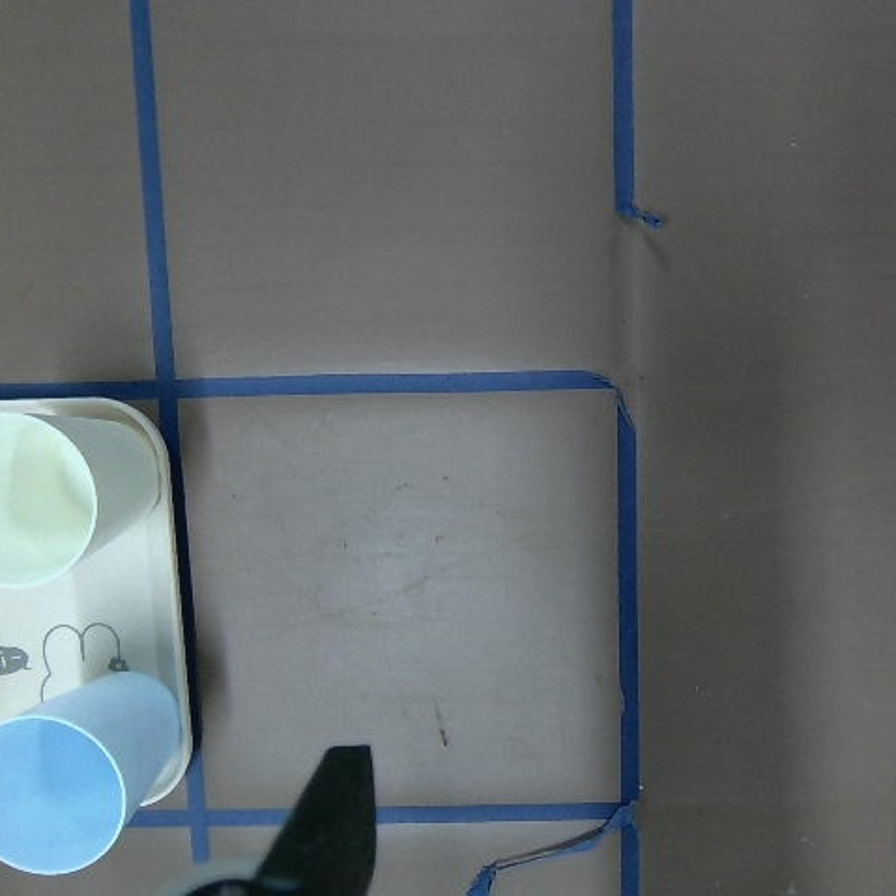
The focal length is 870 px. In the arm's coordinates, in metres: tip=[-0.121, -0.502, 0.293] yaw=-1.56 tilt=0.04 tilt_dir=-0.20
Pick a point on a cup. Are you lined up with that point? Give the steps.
Cup: at (70, 769)
Where the gripper would land: (602, 516)
Gap right in the picture ~ -0.281 m
Gap up in the picture ~ -0.124 m
Picture right, in the arm's axes = (cos(yaw), sin(yaw)) = (cos(-1.56), sin(-1.56)) = (0.011, -1.000)
Picture up, in the arm's axes = (-sin(yaw), cos(yaw)) = (1.000, 0.011)
Move = gap right * picture right + gap up * picture up = -0.281 * (0.011, -1.000) + (-0.124) * (1.000, 0.011) = (-0.127, 0.280) m
New position = tip + move = (-0.121, -0.502) + (-0.127, 0.280) = (-0.248, -0.222) m
Distance to move = sqrt((-0.127)**2 + 0.280**2) = 0.307 m
Lined up (within 0.02 m)? 0.307 >= 0.02, so no
